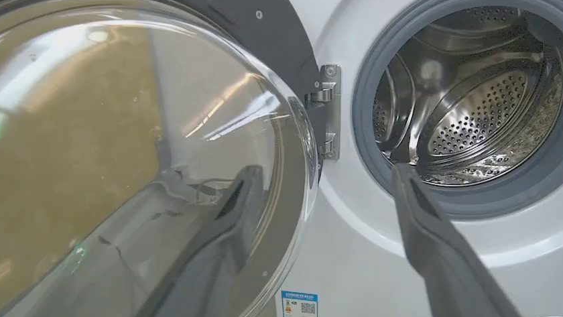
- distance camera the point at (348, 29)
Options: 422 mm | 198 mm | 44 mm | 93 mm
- 422 mm
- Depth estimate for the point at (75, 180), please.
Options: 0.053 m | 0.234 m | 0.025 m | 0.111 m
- 0.234 m
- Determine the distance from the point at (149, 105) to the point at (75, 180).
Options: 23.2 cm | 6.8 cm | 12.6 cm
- 6.8 cm
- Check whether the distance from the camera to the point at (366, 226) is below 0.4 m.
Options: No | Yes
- No
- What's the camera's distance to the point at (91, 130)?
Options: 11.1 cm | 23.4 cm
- 23.4 cm
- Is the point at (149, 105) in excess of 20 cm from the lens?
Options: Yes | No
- Yes
